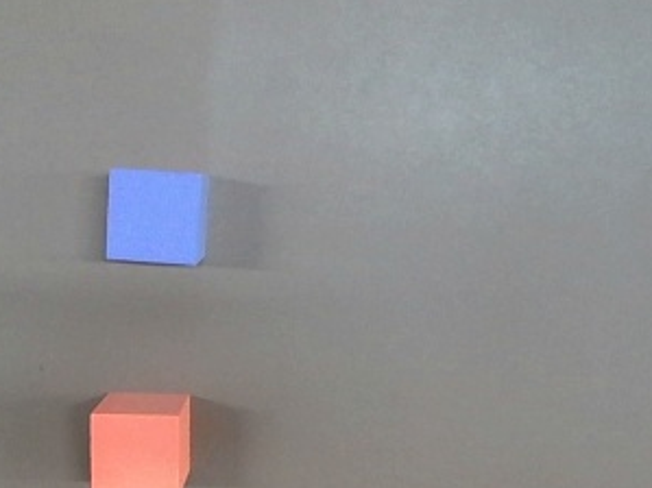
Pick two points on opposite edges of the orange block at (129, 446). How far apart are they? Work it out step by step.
True size ≈ 6.9 cm
Opposite edges: (90, 446), (190, 446)
Size in the image = 190 - 90 = 100 px
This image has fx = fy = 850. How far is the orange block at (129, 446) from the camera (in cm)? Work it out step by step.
Depth = focal length · true size / size in the image = 850 · 6.9 / 100 = 58.6 cm
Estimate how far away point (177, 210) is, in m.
0.551
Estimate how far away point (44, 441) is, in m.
0.646
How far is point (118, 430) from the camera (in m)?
0.579
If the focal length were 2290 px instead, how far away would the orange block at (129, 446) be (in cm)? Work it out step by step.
Depth = focal length · true size / size in the image = 2290 · 6.9 / 100 = 158.0 cm
